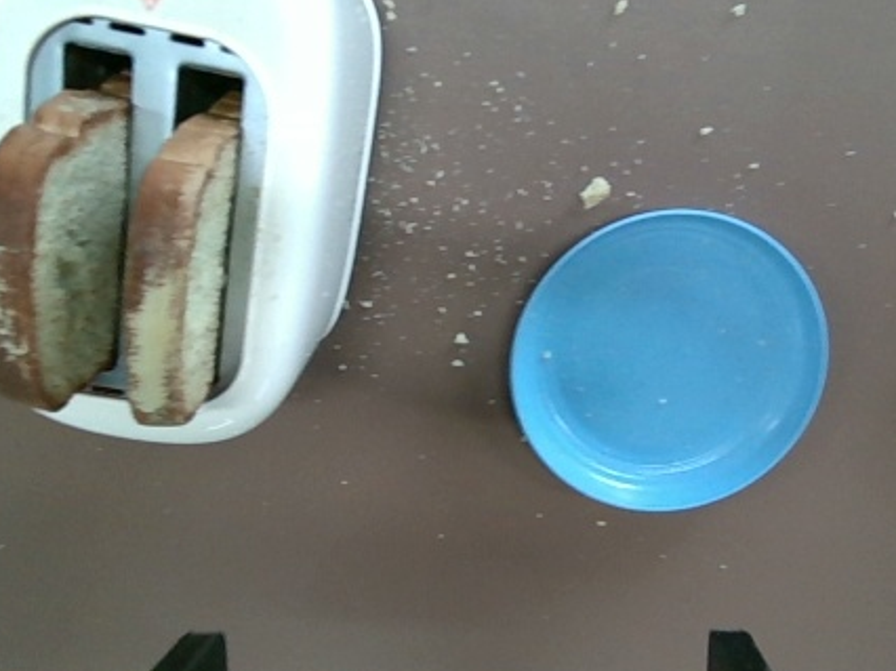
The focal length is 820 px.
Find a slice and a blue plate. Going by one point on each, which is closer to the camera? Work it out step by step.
Slice: pixel (45, 268), depth ≈ 26.6 cm
Blue plate: pixel (672, 341), depth ≈ 52.0 cm
Comparison: 26.6 < 52.0
Closer to the camera: slice
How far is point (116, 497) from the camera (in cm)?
53.1
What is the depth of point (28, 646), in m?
0.561
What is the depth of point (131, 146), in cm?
31.6
